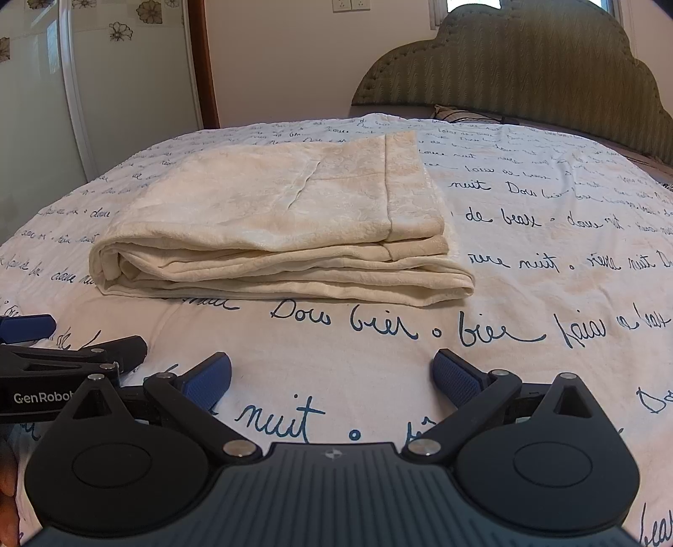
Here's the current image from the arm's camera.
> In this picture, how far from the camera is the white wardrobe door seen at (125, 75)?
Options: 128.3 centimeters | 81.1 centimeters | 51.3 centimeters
81.1 centimeters
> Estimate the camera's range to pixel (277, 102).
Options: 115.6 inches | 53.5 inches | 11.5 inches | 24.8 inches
53.5 inches
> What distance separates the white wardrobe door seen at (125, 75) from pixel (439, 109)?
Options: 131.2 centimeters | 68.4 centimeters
131.2 centimeters
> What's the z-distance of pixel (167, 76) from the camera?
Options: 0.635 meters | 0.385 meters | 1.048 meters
1.048 meters
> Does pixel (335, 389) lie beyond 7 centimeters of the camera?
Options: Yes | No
Yes
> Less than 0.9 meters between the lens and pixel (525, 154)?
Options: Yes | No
Yes
